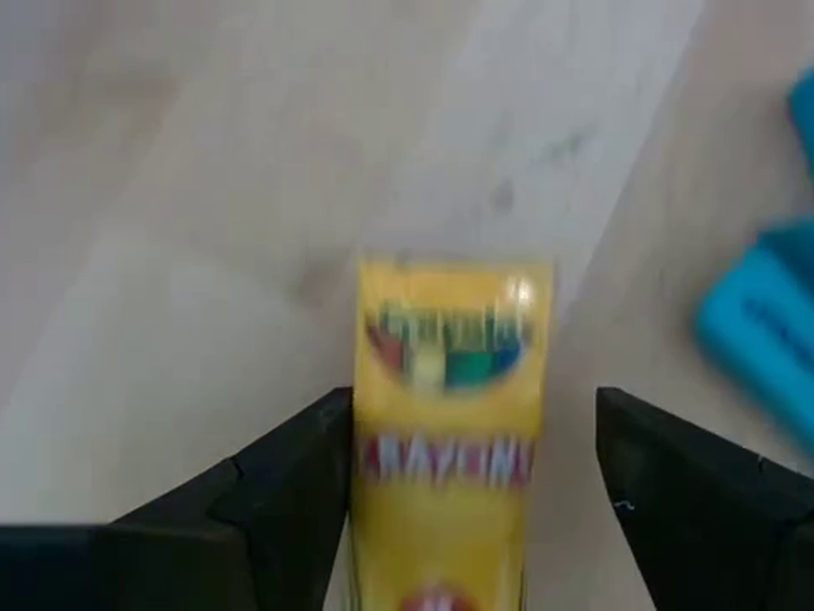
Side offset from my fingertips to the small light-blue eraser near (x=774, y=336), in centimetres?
My estimate is 5.8 centimetres to the right.
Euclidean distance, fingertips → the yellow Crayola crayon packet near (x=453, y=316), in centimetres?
Estimated at 2.8 centimetres.
